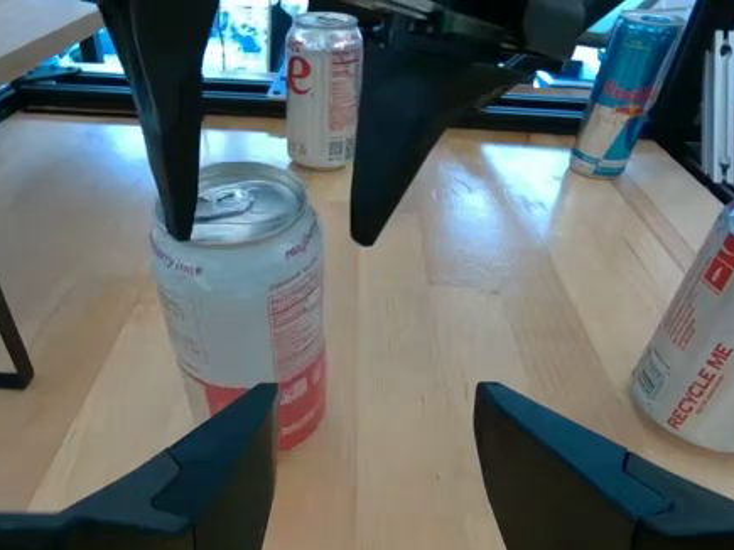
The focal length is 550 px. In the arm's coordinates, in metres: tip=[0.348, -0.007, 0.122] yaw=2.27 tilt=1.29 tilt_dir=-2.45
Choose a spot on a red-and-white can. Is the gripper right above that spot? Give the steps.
Red-and-white can: at (324, 41)
Spot straight below the gripper: below the picture
Gap right in the picture ~ -0.011 m
Gap up in the picture ~ 0.400 m
Picture right, in the arm's axes = (cos(yaw), sin(yaw)) = (cos(2.27), sin(2.27)) = (-0.644, 0.765)
Picture up, in the arm's axes = (-sin(yaw), cos(yaw)) = (-0.765, -0.644)
Move = gap right * picture right + gap up * picture up = -0.011 * (-0.644, 0.765) + 0.400 * (-0.765, -0.644) = (-0.299, -0.266) m
New position = tip + move = (0.348, -0.007) + (-0.299, -0.266) = (0.049, -0.273) m
Length of the move = sqrt((-0.299)**2 + (-0.266)**2) = 0.400 m
Lined up (within 0.02 m)? 0.400 >= 0.02, so no
